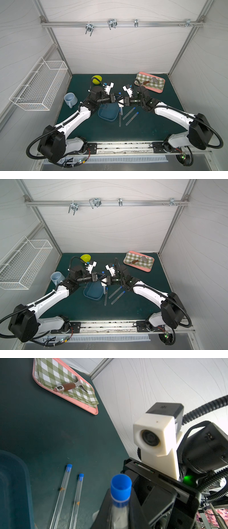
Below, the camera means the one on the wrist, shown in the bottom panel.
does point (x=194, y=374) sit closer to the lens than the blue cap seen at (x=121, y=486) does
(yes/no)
No.
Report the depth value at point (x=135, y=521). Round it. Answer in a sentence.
The camera sees point (x=135, y=521) at a depth of 6 centimetres.
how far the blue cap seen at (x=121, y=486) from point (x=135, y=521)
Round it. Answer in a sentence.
The straight-line distance between the blue cap seen at (x=121, y=486) and point (x=135, y=521) is 2 centimetres.
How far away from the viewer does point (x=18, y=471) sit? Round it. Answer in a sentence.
From where the picture was taken, point (x=18, y=471) is about 19 centimetres away.
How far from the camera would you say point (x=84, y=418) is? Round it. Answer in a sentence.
In this image, the depth of point (x=84, y=418) is roughly 47 centimetres.
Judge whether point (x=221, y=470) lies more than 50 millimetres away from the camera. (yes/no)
Yes.
